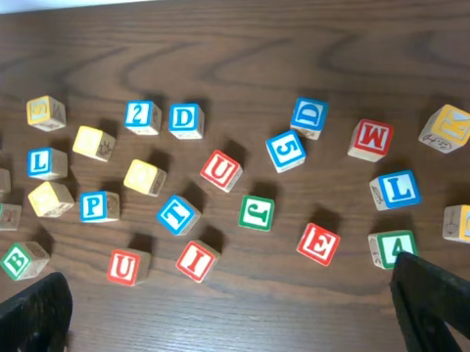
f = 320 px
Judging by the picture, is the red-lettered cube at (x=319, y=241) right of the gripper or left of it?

right

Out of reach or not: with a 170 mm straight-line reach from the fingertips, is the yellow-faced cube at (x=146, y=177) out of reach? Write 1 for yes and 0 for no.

1

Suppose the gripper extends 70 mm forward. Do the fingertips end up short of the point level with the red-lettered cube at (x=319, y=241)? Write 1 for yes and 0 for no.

1

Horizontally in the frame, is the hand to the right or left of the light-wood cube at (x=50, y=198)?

right

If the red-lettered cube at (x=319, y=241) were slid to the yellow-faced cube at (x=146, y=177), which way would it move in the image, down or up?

up

